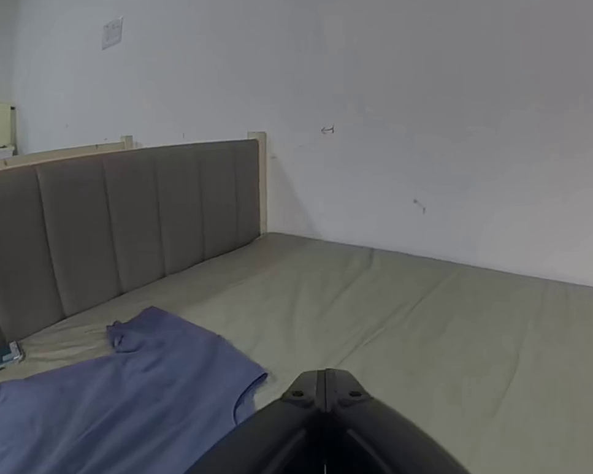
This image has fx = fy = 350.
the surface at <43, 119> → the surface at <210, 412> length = 3071 millimeters
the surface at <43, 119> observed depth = 2381 millimeters
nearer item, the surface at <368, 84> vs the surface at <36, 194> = the surface at <36, 194>
